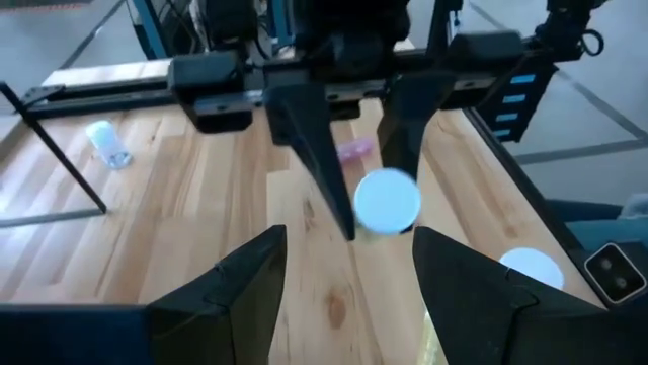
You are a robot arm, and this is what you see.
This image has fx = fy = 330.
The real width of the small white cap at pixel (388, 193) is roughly 2.8cm.
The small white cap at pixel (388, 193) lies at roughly 14.1cm from the camera.
